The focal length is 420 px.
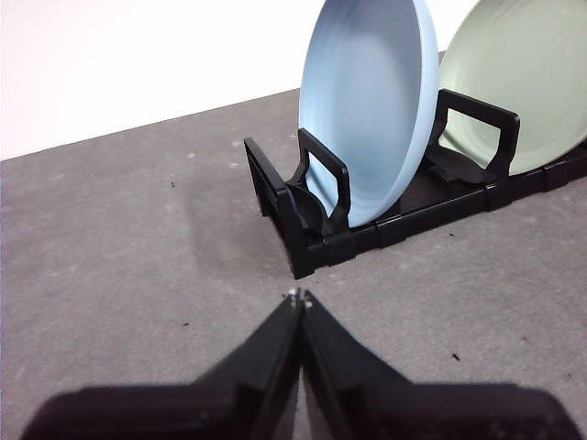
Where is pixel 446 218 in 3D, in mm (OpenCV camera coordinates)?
(123, -2, 352)

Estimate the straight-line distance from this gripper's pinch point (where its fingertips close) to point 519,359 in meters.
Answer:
0.17

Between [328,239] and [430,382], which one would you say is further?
[328,239]

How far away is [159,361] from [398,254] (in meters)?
0.19

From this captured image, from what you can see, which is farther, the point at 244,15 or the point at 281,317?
the point at 244,15

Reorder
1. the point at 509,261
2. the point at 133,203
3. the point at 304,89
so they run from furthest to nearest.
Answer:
the point at 133,203 → the point at 304,89 → the point at 509,261

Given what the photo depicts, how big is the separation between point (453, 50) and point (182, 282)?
1.178 ft

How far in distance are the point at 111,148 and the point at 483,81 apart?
0.52m

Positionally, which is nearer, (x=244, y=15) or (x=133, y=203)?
(x=133, y=203)

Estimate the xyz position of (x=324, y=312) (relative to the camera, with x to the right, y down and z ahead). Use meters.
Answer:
(0.006, 0.025, 0.113)

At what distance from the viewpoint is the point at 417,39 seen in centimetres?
25.0

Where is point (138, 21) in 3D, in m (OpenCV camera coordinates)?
(-0.250, -0.307, 0.645)

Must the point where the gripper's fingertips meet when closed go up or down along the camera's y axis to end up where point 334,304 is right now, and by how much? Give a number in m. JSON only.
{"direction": "down", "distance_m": 0.033}

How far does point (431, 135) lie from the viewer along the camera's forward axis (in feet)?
1.44

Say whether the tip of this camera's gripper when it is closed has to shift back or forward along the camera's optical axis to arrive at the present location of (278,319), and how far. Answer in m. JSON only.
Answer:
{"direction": "back", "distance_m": 0.025}

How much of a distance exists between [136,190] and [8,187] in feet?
0.70

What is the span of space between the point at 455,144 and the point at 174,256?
0.30 meters

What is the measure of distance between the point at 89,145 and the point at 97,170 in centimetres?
12.3

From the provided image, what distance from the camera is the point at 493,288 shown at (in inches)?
11.29

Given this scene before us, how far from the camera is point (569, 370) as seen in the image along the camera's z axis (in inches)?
9.01

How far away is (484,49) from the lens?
1.387ft

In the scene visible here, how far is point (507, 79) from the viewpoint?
402mm

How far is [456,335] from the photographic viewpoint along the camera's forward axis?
0.26 m

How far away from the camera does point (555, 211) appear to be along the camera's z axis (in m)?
0.35

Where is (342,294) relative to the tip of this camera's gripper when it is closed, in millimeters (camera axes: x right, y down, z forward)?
(31, 28, 172)

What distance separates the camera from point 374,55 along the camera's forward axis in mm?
340

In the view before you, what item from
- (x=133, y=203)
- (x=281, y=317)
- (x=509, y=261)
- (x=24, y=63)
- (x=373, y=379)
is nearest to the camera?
(x=373, y=379)
